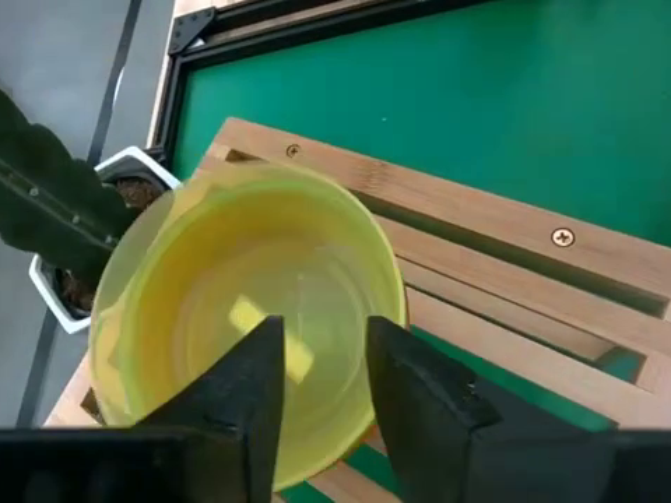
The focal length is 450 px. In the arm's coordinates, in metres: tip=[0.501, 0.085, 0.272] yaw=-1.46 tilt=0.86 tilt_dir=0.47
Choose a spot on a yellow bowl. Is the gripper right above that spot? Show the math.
Yellow bowl: pixel (255, 245)
Where the gripper would land: (434, 424)
Offset right in the image ≈ -0.050 m
Offset up in the image ≈ 0.062 m
Image right, in the arm's axes = (cos(yaw), sin(yaw)) = (cos(-1.46), sin(-1.46)) = (0.111, -0.994)
Image up, in the arm's axes = (-sin(yaw), cos(yaw)) = (0.994, 0.111)
Move = offset right · image right + offset up · image up = -0.050 · (0.111, -0.994) + 0.062 · (0.994, 0.111) = (0.056, 0.057) m
Goal = tip + move = (0.501, 0.085) + (0.056, 0.057) = (0.557, 0.142) m
Distance to move = √(0.056² + 0.057²) = 0.080 m
Lined up (within 0.02 m)? 0.080 ≥ 0.02, so no
